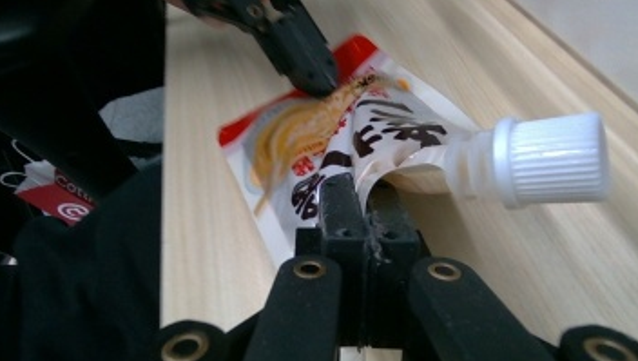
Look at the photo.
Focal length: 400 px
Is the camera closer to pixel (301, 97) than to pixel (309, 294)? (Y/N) N
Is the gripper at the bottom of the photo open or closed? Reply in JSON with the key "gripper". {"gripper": "closed"}
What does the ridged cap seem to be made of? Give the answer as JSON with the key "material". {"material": "plastic"}
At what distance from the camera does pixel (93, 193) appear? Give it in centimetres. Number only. 40.9
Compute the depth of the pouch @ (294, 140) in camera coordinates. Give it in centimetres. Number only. 17.2
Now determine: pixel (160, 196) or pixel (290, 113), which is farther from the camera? pixel (160, 196)
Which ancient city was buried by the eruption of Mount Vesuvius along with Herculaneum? Pompeii
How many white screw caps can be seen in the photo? There is one white screw cap.
